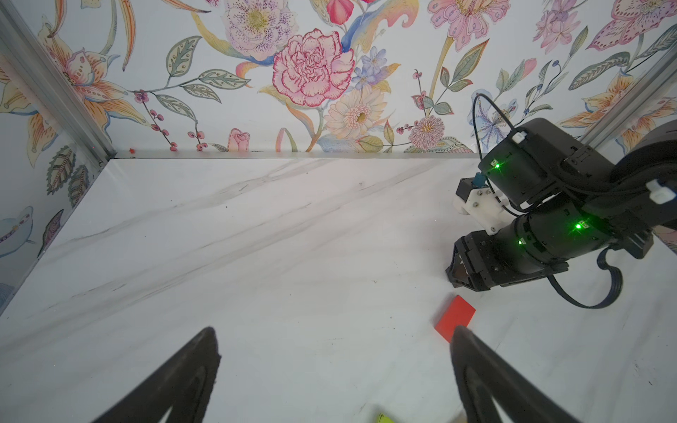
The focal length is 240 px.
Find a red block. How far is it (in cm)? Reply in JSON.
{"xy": [455, 316], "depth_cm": 33.7}
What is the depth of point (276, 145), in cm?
56.4
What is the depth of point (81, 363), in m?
0.28
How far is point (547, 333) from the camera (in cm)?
34.8
